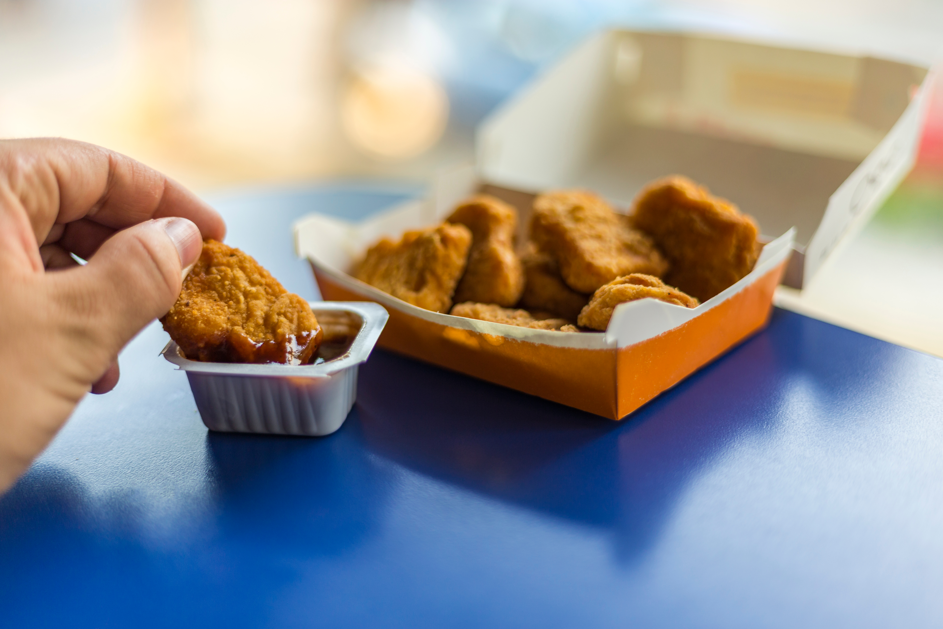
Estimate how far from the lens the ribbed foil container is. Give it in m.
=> 0.318 meters
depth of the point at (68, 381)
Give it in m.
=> 0.286 meters
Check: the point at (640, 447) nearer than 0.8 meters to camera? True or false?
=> true
